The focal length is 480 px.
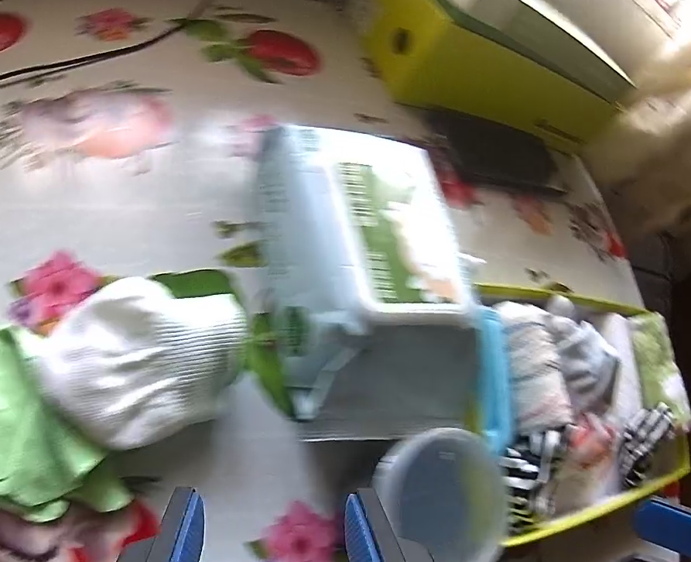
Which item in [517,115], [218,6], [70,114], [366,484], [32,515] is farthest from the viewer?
[517,115]

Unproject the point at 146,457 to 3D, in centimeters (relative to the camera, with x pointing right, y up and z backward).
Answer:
(-9.1, -7.9, -19.4)

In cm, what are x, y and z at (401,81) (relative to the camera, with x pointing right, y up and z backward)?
(5.2, 17.4, -38.8)

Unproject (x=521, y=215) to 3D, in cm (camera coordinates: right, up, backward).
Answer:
(15.8, 6.4, -40.9)

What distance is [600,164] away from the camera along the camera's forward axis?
53.5cm

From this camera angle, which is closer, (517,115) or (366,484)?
(366,484)

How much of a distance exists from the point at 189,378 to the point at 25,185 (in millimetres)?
160

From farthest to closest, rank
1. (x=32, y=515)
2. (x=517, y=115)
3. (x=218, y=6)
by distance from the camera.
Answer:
1. (x=517, y=115)
2. (x=218, y=6)
3. (x=32, y=515)

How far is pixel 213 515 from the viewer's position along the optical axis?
7.65 inches

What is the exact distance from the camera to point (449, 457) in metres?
0.197

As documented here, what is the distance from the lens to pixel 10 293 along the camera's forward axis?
19.8 centimetres

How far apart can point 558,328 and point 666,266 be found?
0.714 m

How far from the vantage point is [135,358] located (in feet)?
0.589

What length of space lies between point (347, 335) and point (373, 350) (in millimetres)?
15

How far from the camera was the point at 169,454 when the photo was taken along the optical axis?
0.199 meters

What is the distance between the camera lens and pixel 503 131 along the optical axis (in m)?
0.448

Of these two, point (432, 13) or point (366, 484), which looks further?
point (432, 13)

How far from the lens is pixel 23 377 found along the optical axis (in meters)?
0.176

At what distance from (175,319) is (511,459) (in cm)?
18.7

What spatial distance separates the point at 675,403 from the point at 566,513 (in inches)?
6.41

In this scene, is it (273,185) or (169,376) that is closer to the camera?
(169,376)

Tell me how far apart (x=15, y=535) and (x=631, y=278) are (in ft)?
1.876

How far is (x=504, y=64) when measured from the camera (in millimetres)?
377
